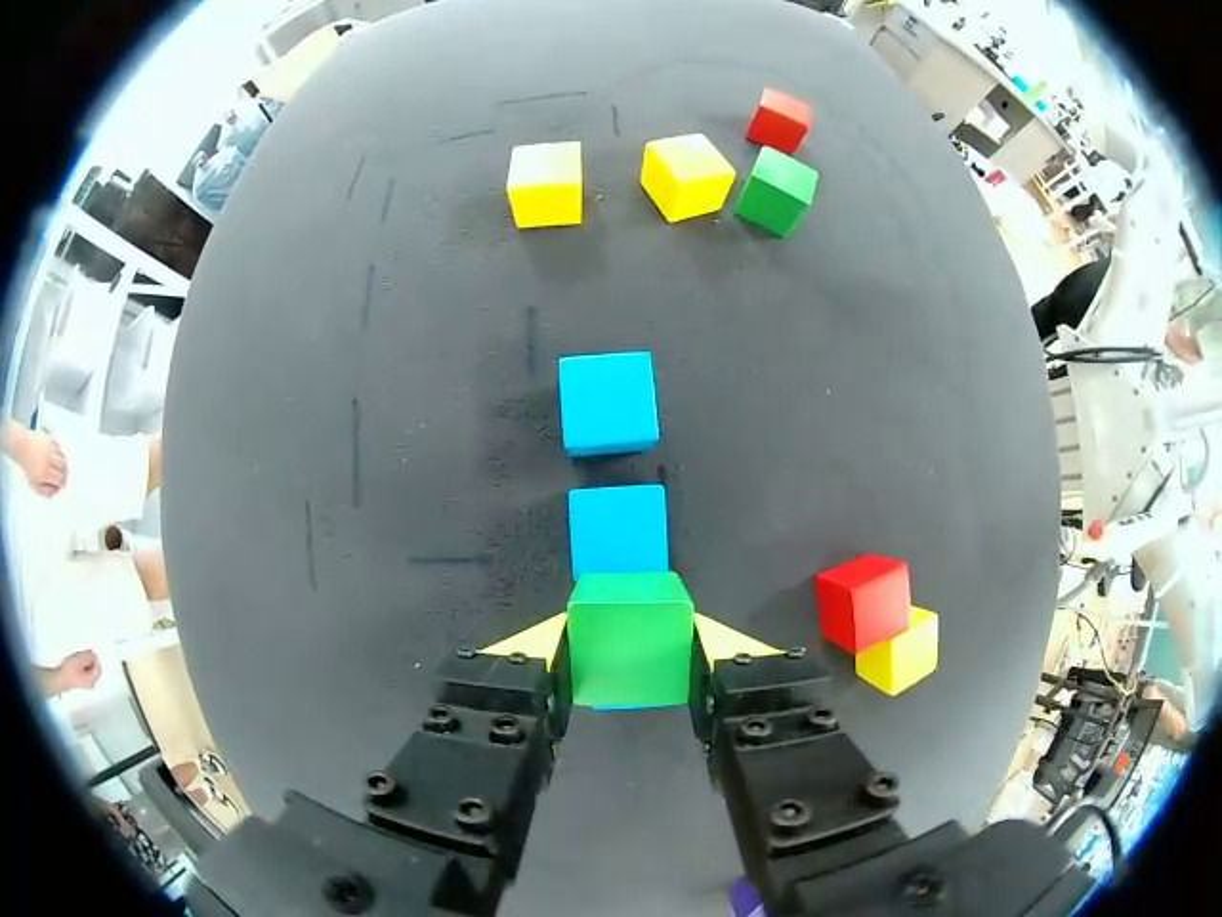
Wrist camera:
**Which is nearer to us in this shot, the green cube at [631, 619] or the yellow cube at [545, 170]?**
The green cube.

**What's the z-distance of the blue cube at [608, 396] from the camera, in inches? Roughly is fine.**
5 in.

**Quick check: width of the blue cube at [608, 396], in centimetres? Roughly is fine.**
3 cm.

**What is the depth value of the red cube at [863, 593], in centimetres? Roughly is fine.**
13 cm.

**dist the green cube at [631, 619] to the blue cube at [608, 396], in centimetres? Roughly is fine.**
7 cm.

